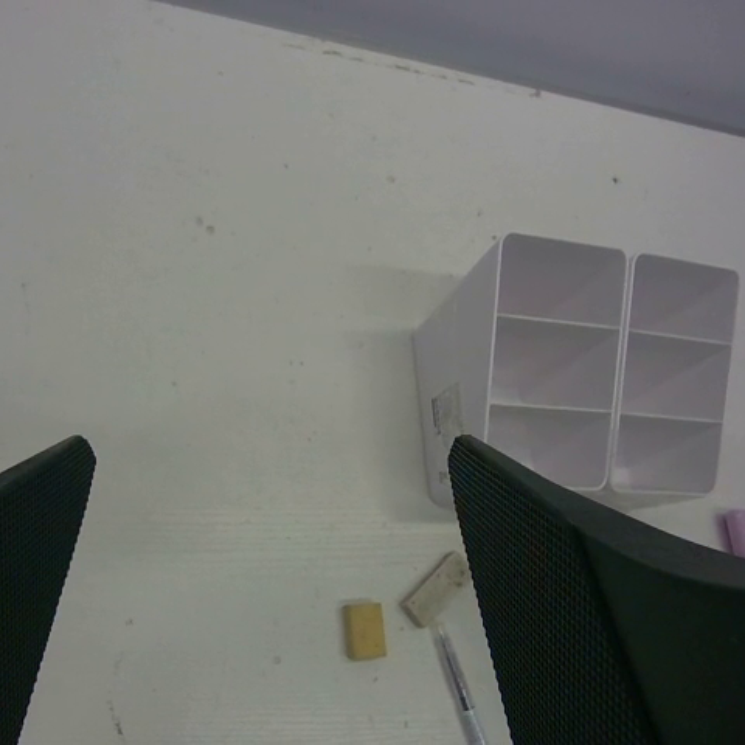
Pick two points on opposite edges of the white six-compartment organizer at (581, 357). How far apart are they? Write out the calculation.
Actual size ≈ 21.4 cm
Edges: (416, 370), (728, 370)
Apparent size = 728 − 416 = 312 px
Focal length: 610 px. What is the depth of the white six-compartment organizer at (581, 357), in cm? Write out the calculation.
Depth = focal length × actual size / apparent size = 610 × 21.4 / 312 = 41.8 cm
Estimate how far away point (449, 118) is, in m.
0.59
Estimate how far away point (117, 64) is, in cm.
50.8
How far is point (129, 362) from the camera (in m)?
0.41
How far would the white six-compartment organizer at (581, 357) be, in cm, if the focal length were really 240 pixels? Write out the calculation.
Depth = focal length × actual size / apparent size = 240 × 21.4 / 312 = 16.5 cm
